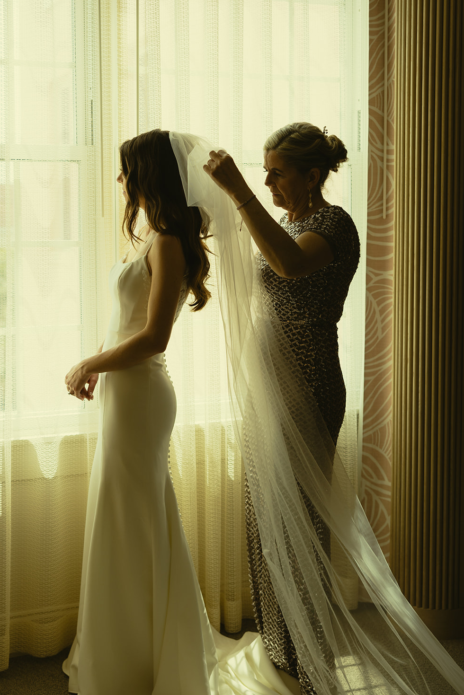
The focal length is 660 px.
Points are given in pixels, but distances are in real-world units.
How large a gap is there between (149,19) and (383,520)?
2.13m

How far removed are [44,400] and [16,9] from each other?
1304 millimetres

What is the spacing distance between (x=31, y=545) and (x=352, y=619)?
3.95 ft

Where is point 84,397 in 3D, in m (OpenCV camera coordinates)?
(-0.45, 0.15, 1.99)

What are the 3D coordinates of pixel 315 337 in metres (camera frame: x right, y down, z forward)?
(0.24, -0.03, 1.88)

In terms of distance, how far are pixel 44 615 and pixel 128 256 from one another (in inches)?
51.6

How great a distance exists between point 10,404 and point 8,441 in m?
0.13

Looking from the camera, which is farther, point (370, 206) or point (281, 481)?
point (370, 206)

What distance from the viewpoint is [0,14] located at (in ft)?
7.06

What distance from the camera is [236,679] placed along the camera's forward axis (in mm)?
2048

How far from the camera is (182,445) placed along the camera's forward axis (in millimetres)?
2416

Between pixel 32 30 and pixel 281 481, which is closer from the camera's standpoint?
pixel 281 481

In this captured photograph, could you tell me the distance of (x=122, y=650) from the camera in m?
1.91

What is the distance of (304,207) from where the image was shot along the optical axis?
195 cm

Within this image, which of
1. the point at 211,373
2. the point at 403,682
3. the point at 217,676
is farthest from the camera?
the point at 211,373

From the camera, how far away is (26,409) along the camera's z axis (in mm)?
2307

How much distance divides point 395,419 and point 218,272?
115cm

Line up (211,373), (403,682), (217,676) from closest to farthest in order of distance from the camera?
(403,682)
(217,676)
(211,373)

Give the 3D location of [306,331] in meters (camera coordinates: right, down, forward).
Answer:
(0.21, -0.04, 1.88)

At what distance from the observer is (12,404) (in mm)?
2252

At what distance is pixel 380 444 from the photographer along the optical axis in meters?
2.76

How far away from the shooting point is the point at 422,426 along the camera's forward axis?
250 centimetres

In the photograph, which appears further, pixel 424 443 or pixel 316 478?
pixel 424 443
